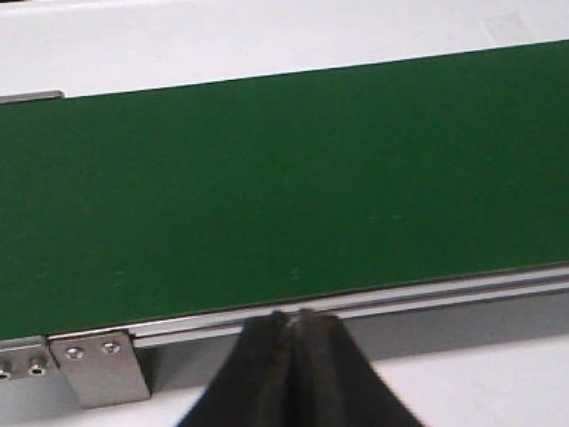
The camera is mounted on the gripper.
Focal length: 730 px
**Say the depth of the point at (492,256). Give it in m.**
0.334 m, roughly.

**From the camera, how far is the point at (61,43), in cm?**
It's about 54.0 cm away.

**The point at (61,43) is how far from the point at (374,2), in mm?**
~239 mm

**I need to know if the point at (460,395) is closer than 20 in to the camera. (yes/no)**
yes

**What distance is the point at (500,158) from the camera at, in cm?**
Roughly 37.2 cm from the viewpoint.

